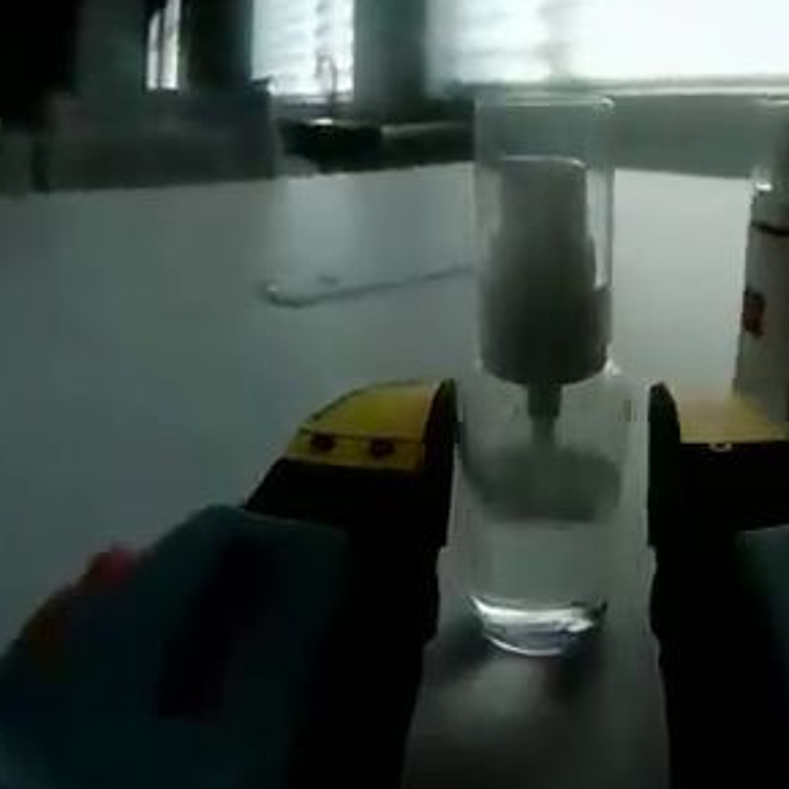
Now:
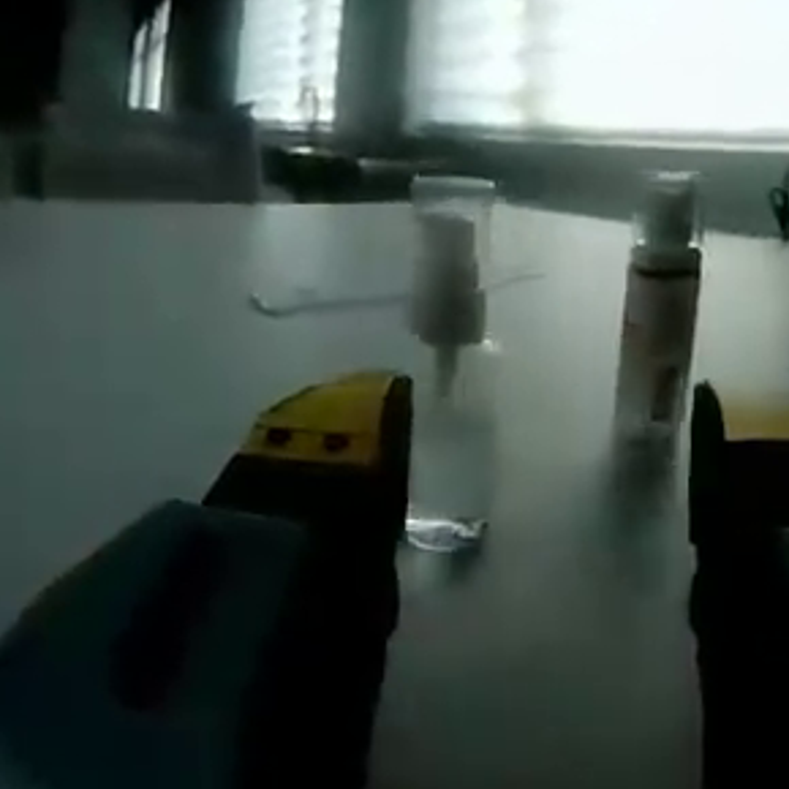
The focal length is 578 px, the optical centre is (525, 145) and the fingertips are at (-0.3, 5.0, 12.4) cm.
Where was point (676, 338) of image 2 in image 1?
out of view
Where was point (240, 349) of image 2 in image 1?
[266, 339]
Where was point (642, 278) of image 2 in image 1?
[768, 236]
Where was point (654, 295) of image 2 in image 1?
[787, 257]
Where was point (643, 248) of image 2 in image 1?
[759, 194]
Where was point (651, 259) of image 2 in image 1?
[782, 211]
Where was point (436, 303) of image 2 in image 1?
[521, 298]
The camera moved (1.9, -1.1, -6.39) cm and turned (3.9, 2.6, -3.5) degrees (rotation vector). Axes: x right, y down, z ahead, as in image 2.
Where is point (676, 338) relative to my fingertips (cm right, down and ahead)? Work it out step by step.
In image 1: out of view, so can't triangulate
Depth ≈ 22.5 cm
Right of the camera ≈ 6.2 cm
Down from the camera ≈ 8.0 cm
Offset = (right, down, depth) - fingertips = (6.2, 8.0, 22.5) - (-0.3, 5.0, 12.4) = (6.5, 3.0, 10.1) cm
If I closed now, would that point be between the fingertips? no
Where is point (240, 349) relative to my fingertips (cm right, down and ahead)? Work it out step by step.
In image 1: (266, 339)
Lens distortion: too large to triangulate
Depth ≈ 31.1 cm
Right of the camera ≈ -17.7 cm
Down from the camera ≈ 12.7 cm
Offset = (right, down, depth) - fingertips = (-17.7, 12.7, 31.1) - (-0.3, 5.0, 12.4) = (-17.4, 7.7, 18.7) cm
If I closed now, would that point be between the fingertips? no
